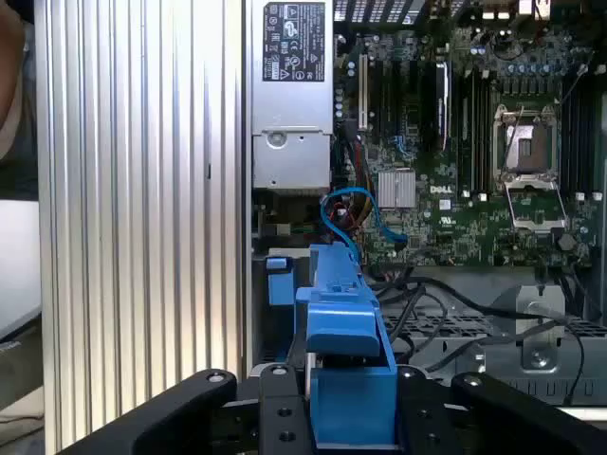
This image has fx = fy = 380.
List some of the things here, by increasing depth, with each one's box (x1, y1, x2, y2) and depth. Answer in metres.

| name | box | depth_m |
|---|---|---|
| black cable | [426, 320, 559, 373] | 0.339 |
| black cable | [395, 334, 415, 364] | 0.373 |
| green computer motherboard | [335, 28, 603, 266] | 0.399 |
| black cable | [405, 277, 553, 319] | 0.420 |
| black cable | [556, 272, 583, 317] | 0.455 |
| black cable | [378, 289, 415, 306] | 0.459 |

